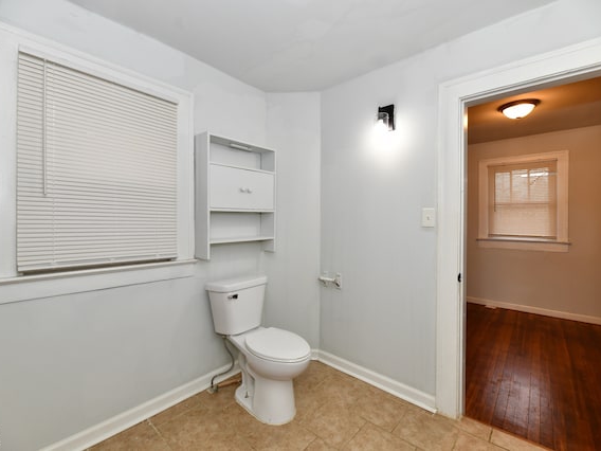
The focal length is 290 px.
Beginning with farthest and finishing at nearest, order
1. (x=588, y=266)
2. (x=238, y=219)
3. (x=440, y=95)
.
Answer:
(x=588, y=266) → (x=238, y=219) → (x=440, y=95)

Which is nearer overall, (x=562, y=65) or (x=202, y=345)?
(x=562, y=65)

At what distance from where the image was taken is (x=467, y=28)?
1.65m

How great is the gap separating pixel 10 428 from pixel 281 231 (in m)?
1.86

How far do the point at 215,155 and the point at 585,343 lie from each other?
3.86 meters

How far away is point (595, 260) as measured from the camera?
3340mm

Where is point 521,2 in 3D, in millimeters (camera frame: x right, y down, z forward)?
(1098, -1107, 1443)

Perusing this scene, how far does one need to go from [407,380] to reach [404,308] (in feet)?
1.58

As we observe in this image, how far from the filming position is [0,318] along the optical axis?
4.45 ft

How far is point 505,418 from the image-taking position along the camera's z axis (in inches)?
70.0

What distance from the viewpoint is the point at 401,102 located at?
199 centimetres

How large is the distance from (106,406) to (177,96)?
188 centimetres

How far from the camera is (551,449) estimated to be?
1.54m

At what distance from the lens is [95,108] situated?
5.22 feet

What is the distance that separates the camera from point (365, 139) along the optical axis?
7.13 feet

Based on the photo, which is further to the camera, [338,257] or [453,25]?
[338,257]

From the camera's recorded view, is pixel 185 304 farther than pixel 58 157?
Yes

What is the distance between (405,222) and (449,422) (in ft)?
4.02

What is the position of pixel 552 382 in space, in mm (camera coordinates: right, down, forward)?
(1876, 1169, 2149)

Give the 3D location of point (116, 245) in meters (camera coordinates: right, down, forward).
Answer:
(-1.03, 0.11, 1.68)

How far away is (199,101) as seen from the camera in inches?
81.6

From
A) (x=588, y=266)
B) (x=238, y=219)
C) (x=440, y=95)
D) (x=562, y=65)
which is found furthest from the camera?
(x=588, y=266)

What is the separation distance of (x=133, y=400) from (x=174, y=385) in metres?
0.24
